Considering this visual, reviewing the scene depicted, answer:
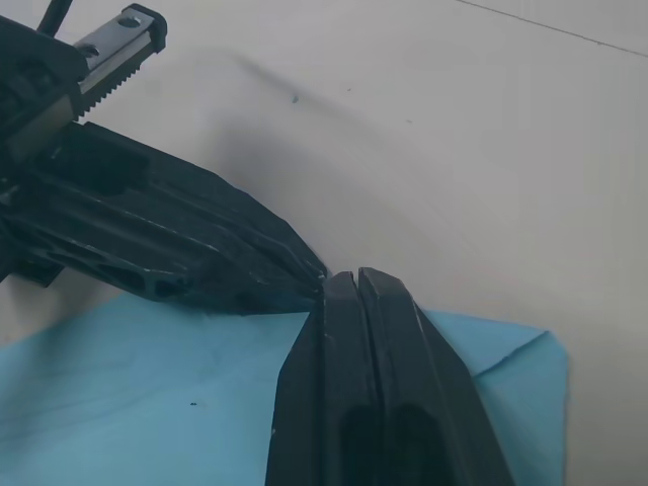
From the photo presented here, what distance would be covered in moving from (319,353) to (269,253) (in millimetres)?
31

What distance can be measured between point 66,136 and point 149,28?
0.142ft

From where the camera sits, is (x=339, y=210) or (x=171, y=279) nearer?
(x=171, y=279)

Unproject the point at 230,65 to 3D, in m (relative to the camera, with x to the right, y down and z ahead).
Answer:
(-0.041, -0.076, 0.171)

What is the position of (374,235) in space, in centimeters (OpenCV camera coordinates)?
(1.4, -0.1, 11.2)

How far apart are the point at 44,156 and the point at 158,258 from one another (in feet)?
0.117

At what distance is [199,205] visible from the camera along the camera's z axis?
0.087 m

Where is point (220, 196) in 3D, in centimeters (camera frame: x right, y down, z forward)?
(-2.4, -1.0, 9.0)

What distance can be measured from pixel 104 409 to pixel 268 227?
0.059 metres

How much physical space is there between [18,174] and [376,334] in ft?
0.259

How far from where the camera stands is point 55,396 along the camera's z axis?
98 mm

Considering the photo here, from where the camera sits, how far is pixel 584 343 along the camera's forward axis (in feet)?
0.282

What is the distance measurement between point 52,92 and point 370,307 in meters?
0.079

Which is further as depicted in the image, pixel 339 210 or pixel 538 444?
pixel 339 210

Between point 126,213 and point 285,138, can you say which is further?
point 285,138

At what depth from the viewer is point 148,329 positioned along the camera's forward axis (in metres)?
0.103

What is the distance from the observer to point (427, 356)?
6.4 cm

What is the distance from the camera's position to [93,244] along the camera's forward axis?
0.080m

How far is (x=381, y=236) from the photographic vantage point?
112 millimetres

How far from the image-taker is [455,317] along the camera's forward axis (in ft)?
0.309

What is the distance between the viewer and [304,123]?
0.144 meters
